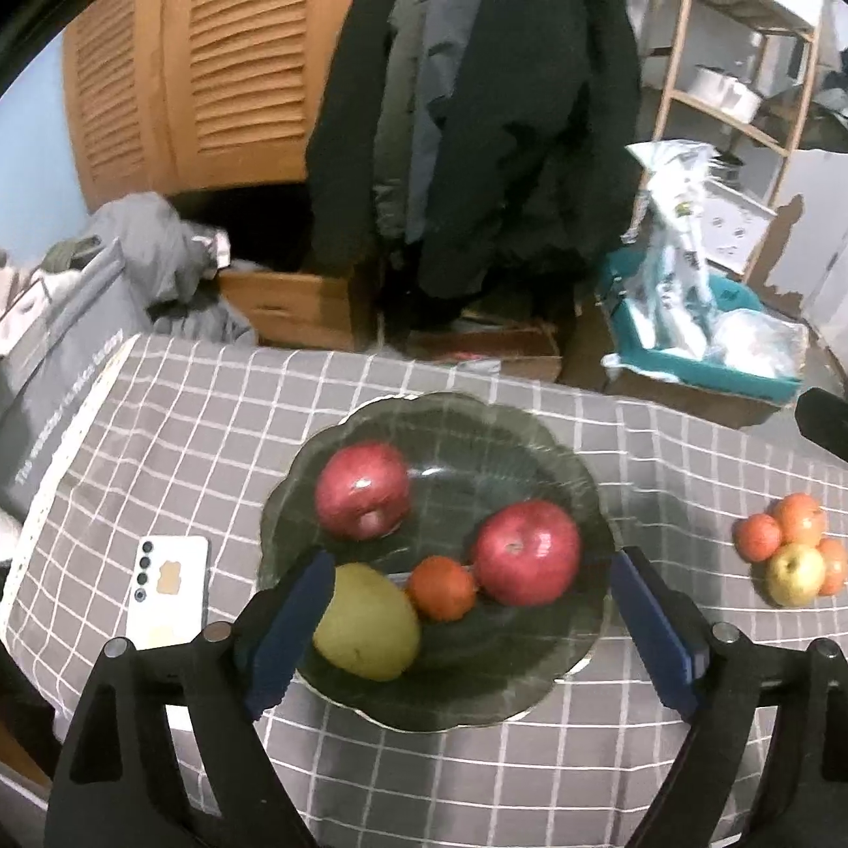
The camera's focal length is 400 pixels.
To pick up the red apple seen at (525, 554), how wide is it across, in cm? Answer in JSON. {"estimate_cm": 7}
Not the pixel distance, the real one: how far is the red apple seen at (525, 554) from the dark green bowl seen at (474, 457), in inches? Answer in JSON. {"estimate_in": 4}
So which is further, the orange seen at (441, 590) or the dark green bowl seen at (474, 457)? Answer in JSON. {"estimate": "dark green bowl"}
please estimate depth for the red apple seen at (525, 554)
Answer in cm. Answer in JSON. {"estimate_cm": 24}
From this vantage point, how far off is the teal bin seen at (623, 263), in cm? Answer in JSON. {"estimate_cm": 59}
